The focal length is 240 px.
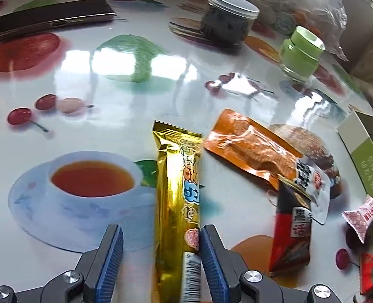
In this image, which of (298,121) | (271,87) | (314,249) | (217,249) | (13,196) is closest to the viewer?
(217,249)

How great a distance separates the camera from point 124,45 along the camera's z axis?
231 mm

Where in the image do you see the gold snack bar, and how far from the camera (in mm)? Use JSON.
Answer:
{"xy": [178, 220], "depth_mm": 110}

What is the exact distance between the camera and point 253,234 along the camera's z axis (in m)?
0.15

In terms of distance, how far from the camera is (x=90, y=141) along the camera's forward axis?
15.2cm

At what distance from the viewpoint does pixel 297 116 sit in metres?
0.24

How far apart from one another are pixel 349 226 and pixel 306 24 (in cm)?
42.7

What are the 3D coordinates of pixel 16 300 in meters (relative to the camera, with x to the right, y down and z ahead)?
(-0.058, 0.051, 0.055)

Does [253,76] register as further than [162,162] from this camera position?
Yes

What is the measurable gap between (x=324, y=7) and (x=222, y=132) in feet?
1.35

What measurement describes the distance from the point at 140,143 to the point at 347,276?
0.20m

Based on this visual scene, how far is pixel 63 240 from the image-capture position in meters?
0.11

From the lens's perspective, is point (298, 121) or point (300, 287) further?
point (298, 121)

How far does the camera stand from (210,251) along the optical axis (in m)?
0.09

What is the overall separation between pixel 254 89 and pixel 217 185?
13.5 cm

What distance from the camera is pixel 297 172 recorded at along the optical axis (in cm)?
18.3

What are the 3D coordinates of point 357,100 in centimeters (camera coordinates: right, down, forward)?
(32.3, -10.1, 35.7)

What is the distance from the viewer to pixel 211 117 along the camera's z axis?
19.8cm
